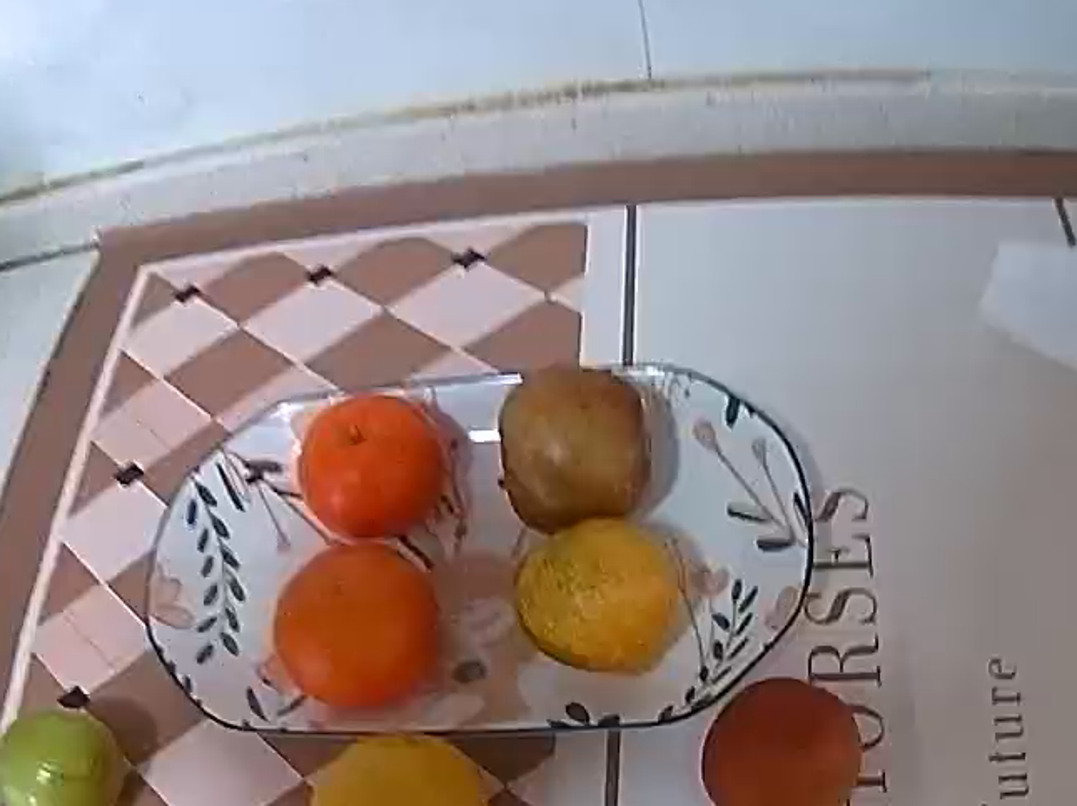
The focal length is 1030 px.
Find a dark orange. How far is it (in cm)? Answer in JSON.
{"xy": [361, 609], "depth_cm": 36.6}
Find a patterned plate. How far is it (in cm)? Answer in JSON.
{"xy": [732, 498], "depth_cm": 41.4}
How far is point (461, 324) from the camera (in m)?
0.495
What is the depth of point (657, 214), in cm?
51.0
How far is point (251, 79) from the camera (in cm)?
49.1
